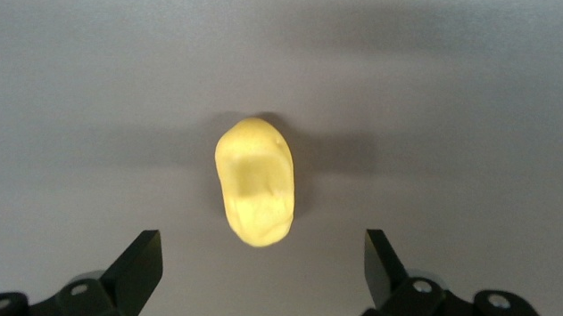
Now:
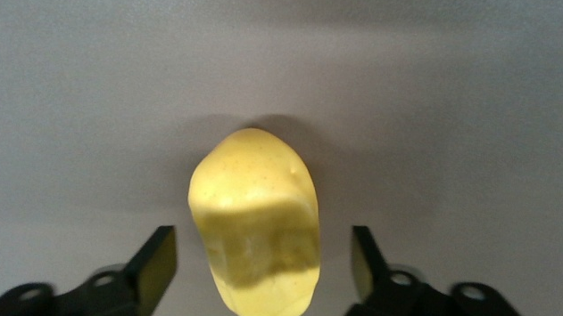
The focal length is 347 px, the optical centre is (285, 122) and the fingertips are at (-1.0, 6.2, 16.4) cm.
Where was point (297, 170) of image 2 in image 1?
[280, 142]
